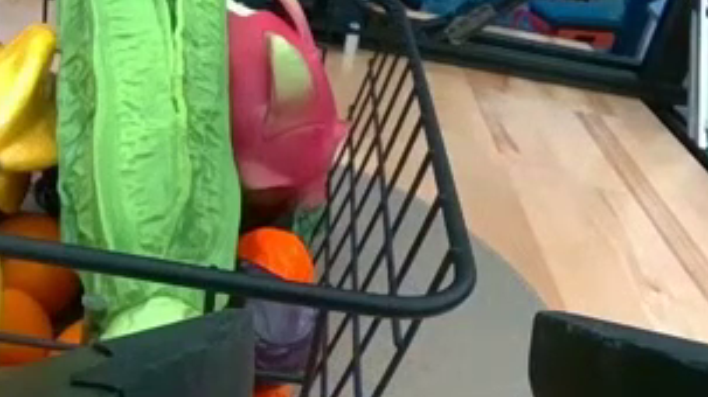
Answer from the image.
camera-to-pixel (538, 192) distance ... 51.2 centimetres
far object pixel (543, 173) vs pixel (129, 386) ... Pixel (543, 173)
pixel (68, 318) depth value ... 28.6 centimetres
